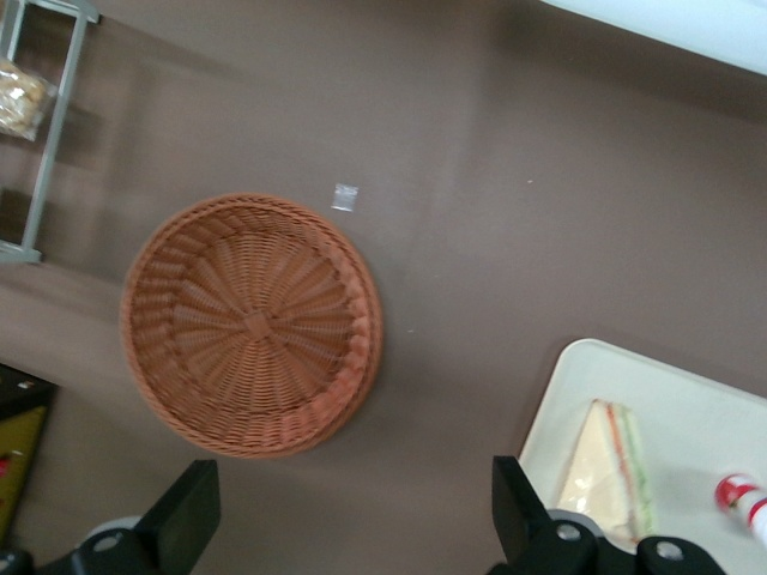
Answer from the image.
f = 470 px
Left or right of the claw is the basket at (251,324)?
Left.
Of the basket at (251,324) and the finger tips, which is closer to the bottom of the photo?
The finger tips.
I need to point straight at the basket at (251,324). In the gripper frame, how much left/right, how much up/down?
0.147 m to the left, 0.047 m down.
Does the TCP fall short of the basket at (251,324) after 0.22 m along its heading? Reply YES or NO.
YES.
